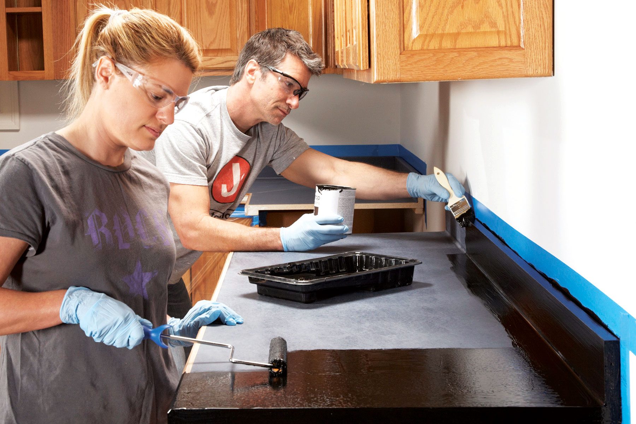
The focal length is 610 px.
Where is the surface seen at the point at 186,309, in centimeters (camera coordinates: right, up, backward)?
(-46, -34, -214)

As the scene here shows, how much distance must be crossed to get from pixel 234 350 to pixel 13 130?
3174mm

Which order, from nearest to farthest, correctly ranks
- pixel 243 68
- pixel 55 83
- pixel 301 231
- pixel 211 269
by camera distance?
pixel 301 231, pixel 243 68, pixel 211 269, pixel 55 83

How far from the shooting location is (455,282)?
1.49 m

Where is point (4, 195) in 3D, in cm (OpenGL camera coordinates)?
(-52, 3, -101)

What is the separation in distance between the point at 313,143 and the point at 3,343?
2.69 metres

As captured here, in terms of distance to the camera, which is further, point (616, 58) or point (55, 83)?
point (55, 83)

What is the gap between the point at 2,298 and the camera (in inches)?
41.0

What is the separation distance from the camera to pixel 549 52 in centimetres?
116

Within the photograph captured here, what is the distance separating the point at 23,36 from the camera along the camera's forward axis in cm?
328

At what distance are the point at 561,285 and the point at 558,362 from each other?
0.17 metres

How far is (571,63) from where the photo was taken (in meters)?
1.07

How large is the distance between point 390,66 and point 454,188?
785 mm

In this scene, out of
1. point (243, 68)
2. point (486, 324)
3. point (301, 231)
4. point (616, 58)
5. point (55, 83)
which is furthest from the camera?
point (55, 83)

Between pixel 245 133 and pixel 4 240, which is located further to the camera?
pixel 245 133

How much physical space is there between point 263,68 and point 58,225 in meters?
1.10

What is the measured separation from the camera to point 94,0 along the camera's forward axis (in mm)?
3107

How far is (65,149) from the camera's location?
3.69 feet

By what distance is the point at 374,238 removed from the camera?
198cm

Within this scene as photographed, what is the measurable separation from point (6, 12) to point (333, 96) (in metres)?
1.82

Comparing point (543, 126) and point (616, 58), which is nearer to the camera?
point (616, 58)

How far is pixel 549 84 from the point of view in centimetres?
118

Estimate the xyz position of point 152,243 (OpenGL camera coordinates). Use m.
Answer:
(-0.34, -0.07, -1.26)
